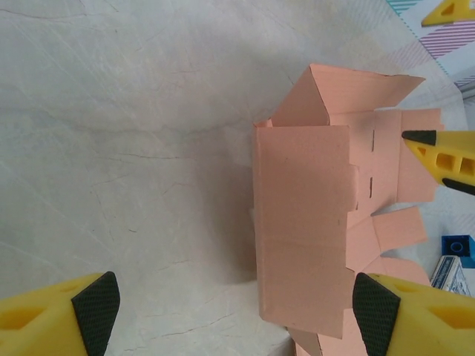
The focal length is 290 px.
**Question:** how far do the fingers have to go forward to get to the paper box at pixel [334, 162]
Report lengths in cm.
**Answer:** around 4.8 centimeters

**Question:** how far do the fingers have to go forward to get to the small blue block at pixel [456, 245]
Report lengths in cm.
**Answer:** around 23.9 centimeters

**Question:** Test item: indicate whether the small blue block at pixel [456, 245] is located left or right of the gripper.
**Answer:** right

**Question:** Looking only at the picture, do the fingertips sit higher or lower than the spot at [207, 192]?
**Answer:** lower

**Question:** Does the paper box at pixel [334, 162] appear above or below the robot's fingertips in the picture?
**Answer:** above

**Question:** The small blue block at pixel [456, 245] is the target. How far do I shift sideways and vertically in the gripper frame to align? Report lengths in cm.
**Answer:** 29.8 centimeters right, 17.7 centimeters down

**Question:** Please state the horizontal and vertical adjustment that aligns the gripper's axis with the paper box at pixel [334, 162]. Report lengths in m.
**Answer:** 0.043 meters right, 0.024 meters up

